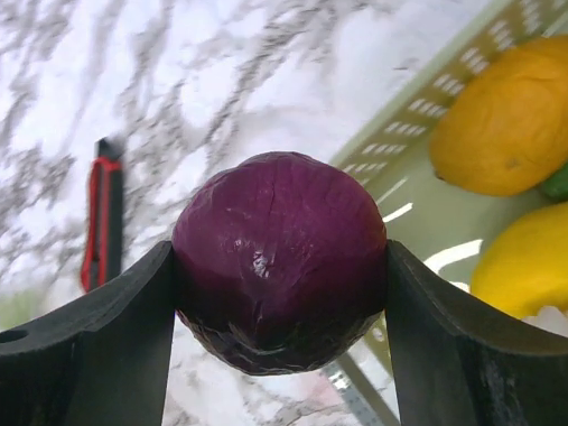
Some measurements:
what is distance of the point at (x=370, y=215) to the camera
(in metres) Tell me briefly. Roughly 0.126 metres.
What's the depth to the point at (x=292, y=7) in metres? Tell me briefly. 0.291 metres, roughly.
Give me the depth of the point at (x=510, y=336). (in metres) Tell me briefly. About 0.068 metres from the camera.
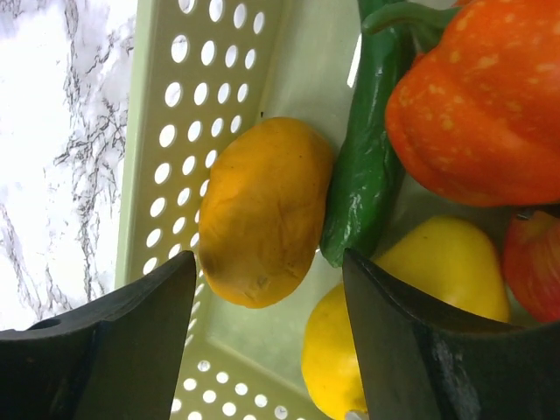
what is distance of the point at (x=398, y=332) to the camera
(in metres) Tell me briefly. Roughly 0.077 metres.
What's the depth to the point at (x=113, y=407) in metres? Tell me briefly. 0.075 metres, roughly.
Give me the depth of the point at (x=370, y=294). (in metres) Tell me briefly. About 0.101 metres from the camera.
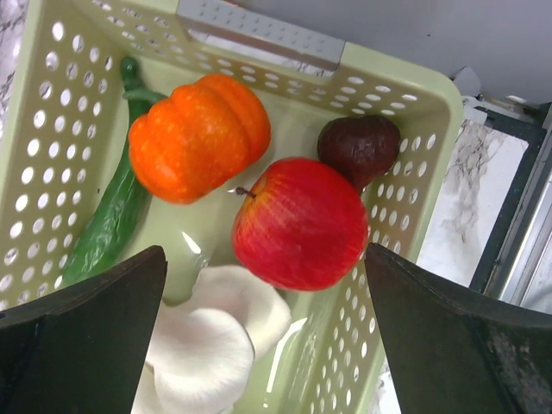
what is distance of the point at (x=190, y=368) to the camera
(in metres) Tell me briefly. Roughly 0.188 metres.
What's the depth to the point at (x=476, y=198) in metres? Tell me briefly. 0.253 metres, roughly.
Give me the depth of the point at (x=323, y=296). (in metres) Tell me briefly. About 0.253 metres from the camera.
